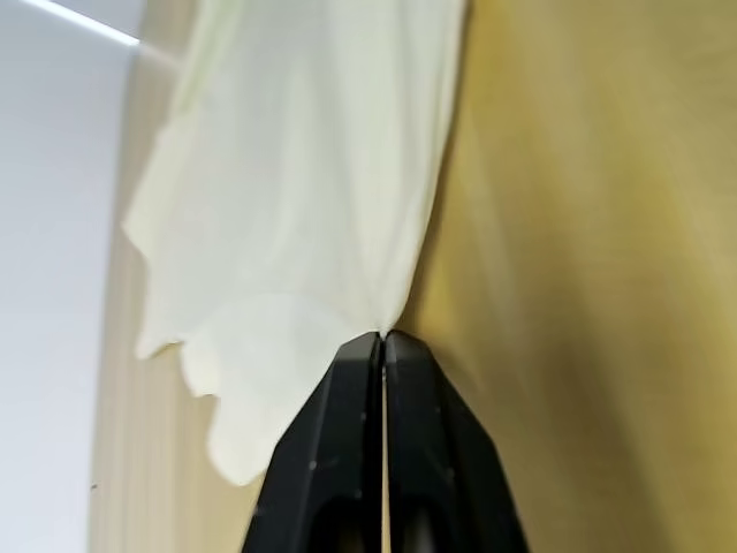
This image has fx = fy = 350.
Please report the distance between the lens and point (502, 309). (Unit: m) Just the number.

0.083

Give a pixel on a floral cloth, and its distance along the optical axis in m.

Floral cloth not found.

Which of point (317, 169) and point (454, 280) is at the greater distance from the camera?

point (317, 169)

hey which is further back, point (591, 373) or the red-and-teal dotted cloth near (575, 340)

Not visible.

